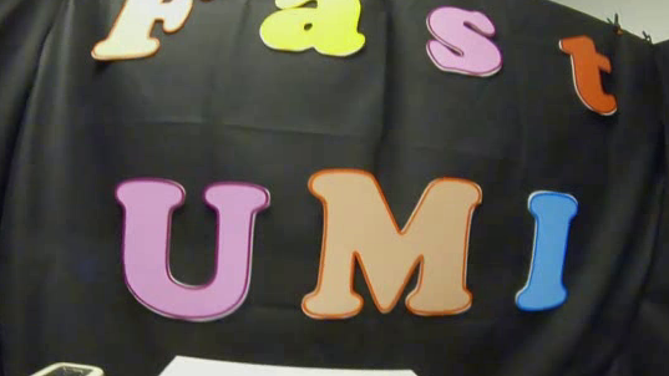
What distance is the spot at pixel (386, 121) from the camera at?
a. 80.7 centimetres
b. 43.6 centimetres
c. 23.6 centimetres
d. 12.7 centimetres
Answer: a
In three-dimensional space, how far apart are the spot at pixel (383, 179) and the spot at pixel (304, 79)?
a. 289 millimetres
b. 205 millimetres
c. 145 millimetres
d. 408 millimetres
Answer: a
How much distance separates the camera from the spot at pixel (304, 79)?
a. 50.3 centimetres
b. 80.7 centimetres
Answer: b
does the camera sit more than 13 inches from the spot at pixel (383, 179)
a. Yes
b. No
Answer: a
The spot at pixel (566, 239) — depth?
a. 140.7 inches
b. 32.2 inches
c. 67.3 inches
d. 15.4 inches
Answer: b
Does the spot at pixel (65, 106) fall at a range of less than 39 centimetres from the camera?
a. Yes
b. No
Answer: b
